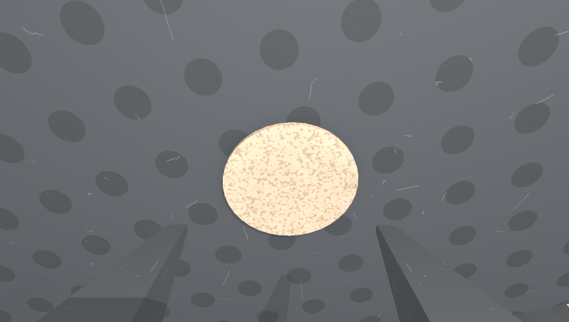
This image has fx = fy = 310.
Input: I'm wondering how far point (466, 241) is from the coaster at (290, 179).
A: 177 millimeters B: 93 millimeters
Output: A
Input: Tell me the distance from the camera to point (466, 241).
A: 132 millimeters B: 601 millimeters C: 282 millimeters
Output: C
Input: Work out which of point (472, 157) and point (156, 70) is closer to the camera.
A: point (472, 157) B: point (156, 70)
Output: B
Input: Is point (13, 58) nearer to the point the photo was taken from than point (295, 248)?
A: No B: Yes
Output: B
Input: Estimate the distance from the camera to point (283, 287).
A: 70 millimeters B: 147 millimeters C: 34 millimeters D: 308 millimeters
Output: D
Input: Give me the depth of the coaster at (290, 179).
A: 25 millimeters B: 112 millimeters C: 53 millimeters D: 235 millimeters
Output: D
Input: Give the depth of point (166, 202) relative to the camera.
A: 249 millimeters B: 107 millimeters C: 163 millimeters D: 379 millimeters
Output: A
